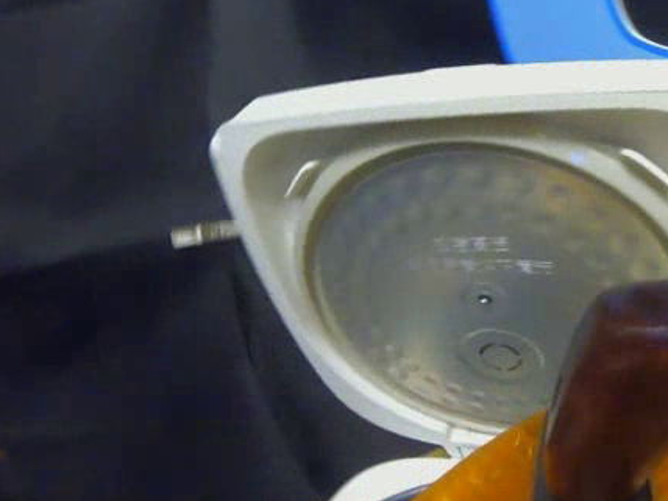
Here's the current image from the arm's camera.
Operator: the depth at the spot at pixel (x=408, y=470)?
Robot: About 0.319 m.
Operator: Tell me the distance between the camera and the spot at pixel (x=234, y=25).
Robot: The camera is 0.472 m from the spot at pixel (x=234, y=25).
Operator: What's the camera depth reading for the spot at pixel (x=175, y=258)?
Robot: That's 0.769 m.
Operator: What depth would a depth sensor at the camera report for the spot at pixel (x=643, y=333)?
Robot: Looks like 0.052 m.
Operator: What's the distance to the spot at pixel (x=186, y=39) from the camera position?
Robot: Roughly 0.510 m from the viewpoint.
